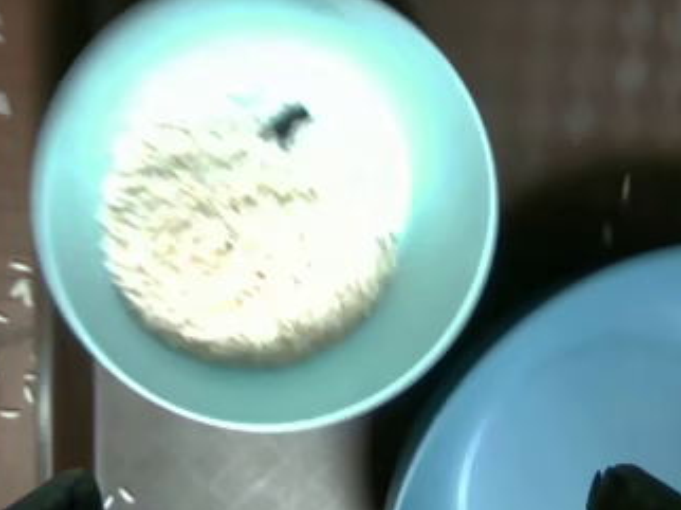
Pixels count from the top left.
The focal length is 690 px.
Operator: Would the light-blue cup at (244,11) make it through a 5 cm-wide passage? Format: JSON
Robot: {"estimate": false}
